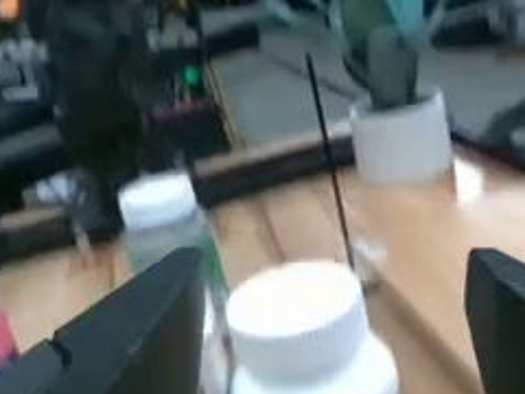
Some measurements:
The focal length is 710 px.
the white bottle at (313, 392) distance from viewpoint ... 0.246 m
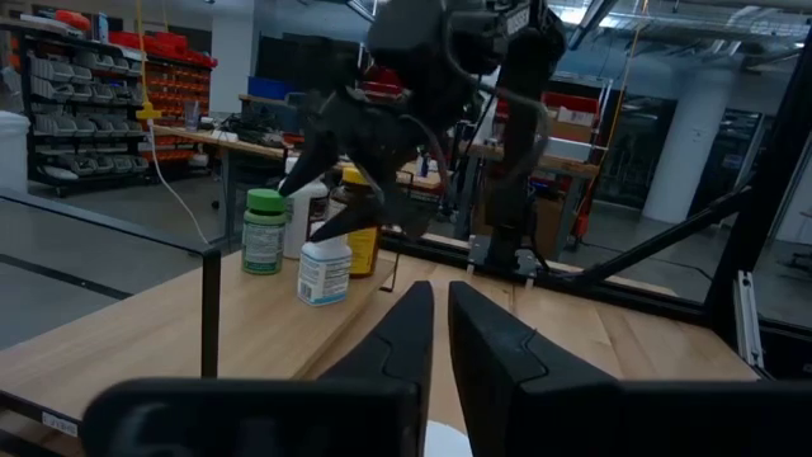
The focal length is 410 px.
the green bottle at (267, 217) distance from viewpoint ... 0.471 m
